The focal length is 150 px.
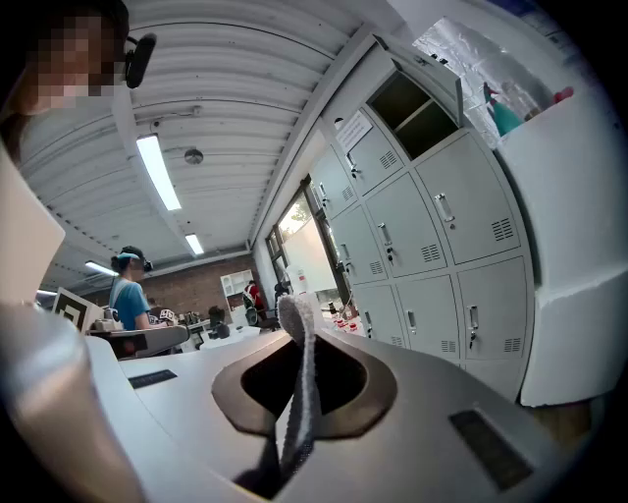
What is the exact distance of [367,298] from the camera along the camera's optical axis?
868 millimetres

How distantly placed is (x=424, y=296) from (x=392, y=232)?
338 mm

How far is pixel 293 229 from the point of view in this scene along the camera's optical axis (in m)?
2.99

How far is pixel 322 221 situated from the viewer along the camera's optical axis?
2209mm

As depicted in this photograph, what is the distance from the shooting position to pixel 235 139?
1.42m

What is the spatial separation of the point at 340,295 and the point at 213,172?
8.469 ft

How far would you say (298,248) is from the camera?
2938 millimetres

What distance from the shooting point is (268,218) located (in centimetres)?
321.2

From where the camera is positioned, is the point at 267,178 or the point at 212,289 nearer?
the point at 267,178

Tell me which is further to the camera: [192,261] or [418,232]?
[192,261]

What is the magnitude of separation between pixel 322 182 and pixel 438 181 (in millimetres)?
709

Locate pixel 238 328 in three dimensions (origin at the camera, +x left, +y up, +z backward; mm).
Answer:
(934, -937, -1658)

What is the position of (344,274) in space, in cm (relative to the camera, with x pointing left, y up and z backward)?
(-46.5, -29.1, -211.2)

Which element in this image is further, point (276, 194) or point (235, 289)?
point (235, 289)

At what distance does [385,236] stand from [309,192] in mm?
1872

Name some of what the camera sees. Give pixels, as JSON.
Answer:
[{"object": "fabric", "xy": [308, 369]}]

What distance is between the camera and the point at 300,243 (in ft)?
9.32

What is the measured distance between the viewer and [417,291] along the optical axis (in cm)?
60.5
